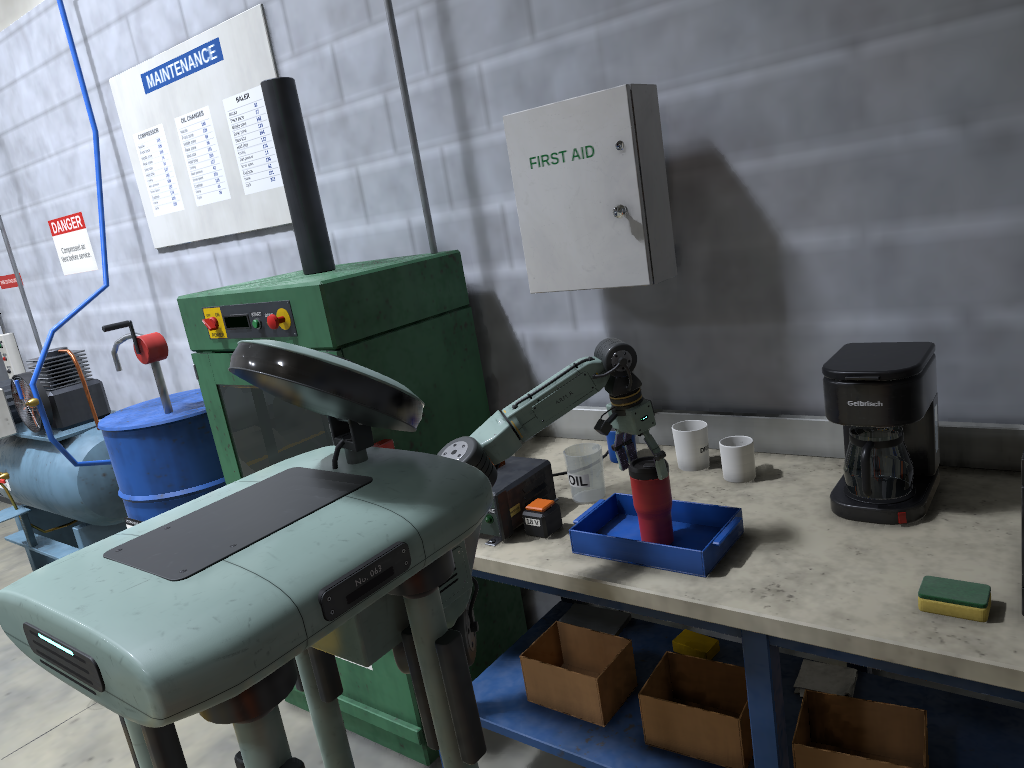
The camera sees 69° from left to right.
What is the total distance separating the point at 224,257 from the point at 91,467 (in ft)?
4.032

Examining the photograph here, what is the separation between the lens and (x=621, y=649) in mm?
2001

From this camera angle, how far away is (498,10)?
6.839 ft

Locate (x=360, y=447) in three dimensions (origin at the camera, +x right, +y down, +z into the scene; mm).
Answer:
(-194, 82, 963)

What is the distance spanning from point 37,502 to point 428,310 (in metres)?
2.762

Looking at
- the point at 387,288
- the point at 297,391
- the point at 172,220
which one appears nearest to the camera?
the point at 297,391

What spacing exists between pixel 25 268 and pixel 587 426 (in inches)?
153.15

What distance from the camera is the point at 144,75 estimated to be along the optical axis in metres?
3.148

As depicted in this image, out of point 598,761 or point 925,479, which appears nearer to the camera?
point 925,479

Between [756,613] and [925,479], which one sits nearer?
[756,613]

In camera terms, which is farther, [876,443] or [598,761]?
[598,761]

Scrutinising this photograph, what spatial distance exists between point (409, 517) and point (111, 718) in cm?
262.2

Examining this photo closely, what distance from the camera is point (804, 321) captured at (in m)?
1.829

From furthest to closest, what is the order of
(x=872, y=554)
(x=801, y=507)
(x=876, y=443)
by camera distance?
(x=801, y=507) > (x=876, y=443) > (x=872, y=554)

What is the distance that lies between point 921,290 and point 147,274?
3335 mm

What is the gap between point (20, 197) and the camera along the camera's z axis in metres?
4.220

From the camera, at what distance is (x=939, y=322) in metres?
1.655

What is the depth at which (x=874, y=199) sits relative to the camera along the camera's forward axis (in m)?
1.662

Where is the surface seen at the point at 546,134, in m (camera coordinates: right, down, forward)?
(0.085, -0.613, 1.844)

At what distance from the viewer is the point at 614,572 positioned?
148.6 cm

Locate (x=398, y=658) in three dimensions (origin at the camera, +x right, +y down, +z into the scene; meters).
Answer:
(-0.162, 0.392, 1.071)

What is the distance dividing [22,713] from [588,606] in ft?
7.457

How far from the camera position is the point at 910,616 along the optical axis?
1198 millimetres
